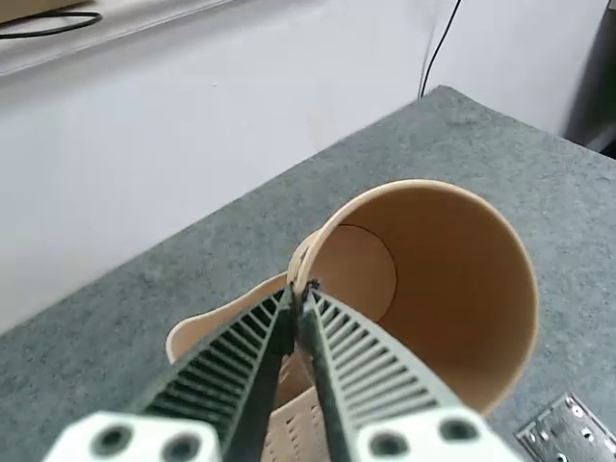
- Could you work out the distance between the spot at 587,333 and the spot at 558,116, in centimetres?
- Straight line: 88.8 cm.
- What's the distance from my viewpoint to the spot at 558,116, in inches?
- 43.6 in.
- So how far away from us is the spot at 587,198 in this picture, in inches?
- 20.6 in, roughly.
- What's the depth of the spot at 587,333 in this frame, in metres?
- About 0.403 m.
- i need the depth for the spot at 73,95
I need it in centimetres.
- Roughly 38.1 cm.
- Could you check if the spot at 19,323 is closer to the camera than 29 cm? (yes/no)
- No.
